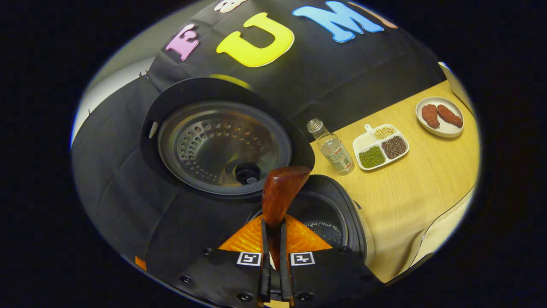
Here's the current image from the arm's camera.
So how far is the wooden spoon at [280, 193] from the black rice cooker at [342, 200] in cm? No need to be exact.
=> 10
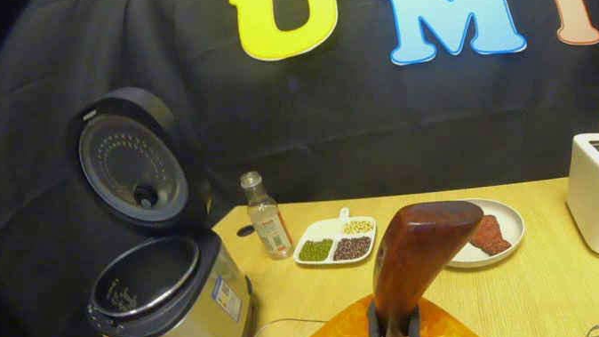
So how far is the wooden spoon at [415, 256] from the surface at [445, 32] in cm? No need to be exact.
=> 76
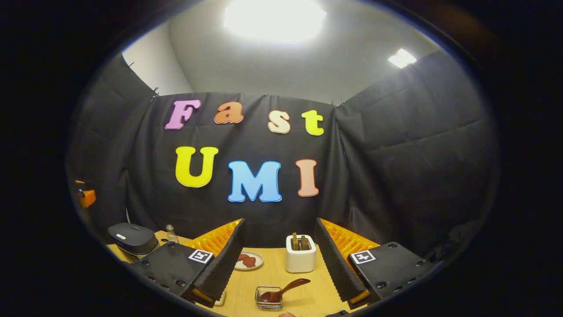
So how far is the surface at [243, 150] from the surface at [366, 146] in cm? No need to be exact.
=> 94
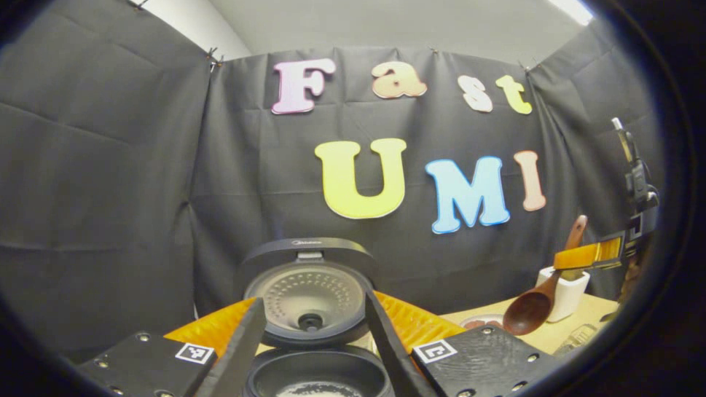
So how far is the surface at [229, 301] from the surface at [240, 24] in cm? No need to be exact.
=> 317
